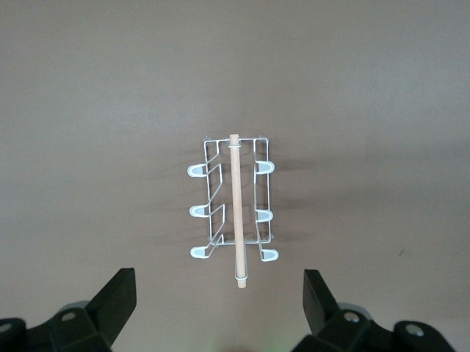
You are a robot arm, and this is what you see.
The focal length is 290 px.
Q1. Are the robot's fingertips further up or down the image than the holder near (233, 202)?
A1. The robot's fingertips are further down in the image.

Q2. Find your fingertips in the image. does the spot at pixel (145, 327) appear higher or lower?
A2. The spot at pixel (145, 327) is lower in the image.

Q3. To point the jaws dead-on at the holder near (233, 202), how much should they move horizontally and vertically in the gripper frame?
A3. The offset is 0.5 cm to the right and 0.2 cm up.

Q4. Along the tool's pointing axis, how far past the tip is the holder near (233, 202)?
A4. 27.8 cm forward.

